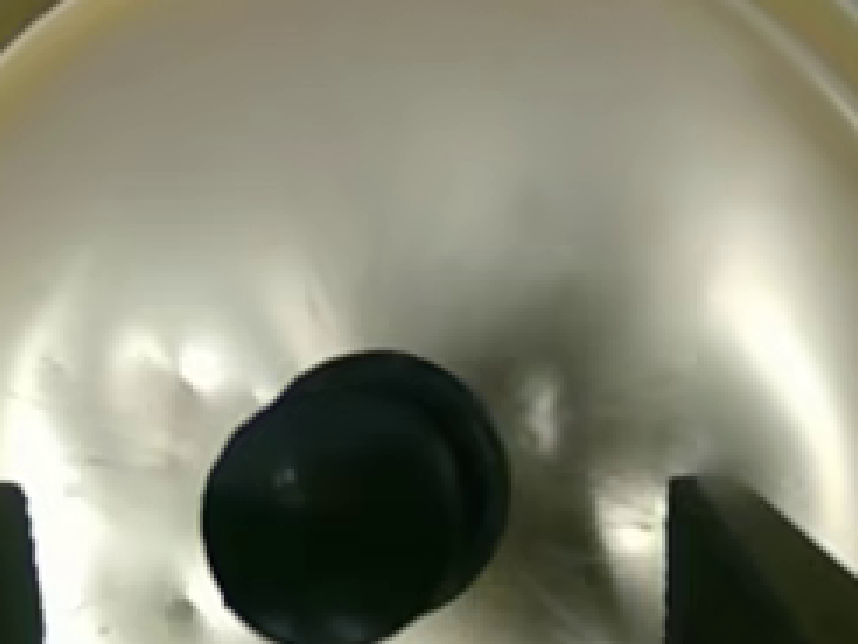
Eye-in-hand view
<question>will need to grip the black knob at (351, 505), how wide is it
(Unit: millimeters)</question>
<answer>roughly 30 mm</answer>
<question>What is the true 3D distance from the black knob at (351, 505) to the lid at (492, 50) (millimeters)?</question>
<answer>roughly 56 mm</answer>
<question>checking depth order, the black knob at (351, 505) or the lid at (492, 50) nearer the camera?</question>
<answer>the black knob</answer>
